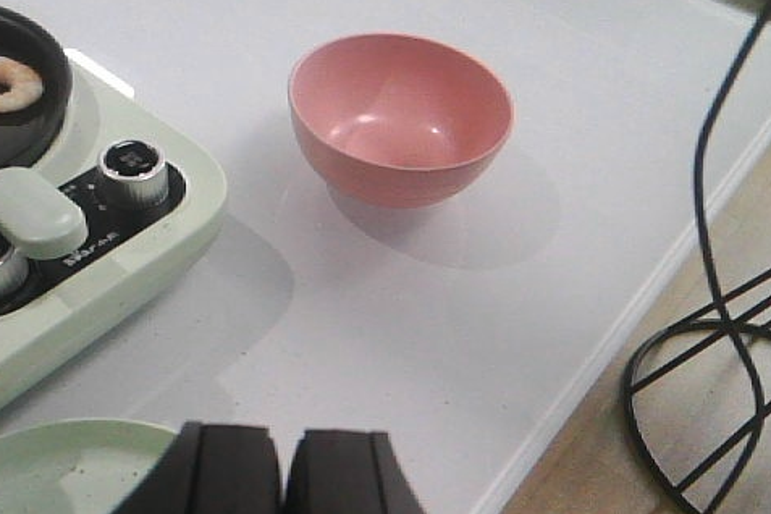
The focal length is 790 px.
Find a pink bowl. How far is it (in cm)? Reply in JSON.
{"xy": [401, 117], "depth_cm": 52.1}
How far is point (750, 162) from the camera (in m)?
0.556
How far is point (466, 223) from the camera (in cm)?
49.2
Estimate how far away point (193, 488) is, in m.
0.095
